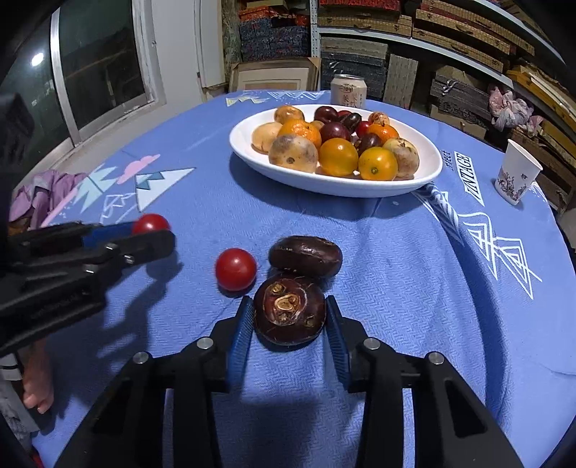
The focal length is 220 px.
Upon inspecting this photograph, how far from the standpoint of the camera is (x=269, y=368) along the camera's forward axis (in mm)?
109

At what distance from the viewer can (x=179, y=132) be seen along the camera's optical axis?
358mm

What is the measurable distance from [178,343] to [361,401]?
11.4cm

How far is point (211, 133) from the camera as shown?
33.4cm

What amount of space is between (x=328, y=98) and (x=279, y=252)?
0.475 meters

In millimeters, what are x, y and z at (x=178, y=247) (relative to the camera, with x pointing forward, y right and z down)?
(168, -92, 2)

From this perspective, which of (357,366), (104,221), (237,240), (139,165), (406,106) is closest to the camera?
(357,366)

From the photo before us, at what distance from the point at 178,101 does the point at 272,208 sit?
1407mm

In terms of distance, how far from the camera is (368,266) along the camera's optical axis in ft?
0.487

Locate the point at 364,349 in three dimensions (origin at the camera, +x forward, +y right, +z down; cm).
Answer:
(7.2, 2.8, 3.8)

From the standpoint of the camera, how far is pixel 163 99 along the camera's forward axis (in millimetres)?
970

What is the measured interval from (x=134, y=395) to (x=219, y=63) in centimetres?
174.2

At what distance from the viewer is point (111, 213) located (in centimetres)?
21.0

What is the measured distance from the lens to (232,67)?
1146 millimetres

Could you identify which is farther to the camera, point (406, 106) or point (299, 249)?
point (406, 106)

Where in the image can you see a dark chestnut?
[289,312]

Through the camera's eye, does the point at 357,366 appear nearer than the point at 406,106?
Yes

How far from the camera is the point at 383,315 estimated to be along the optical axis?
0.124m
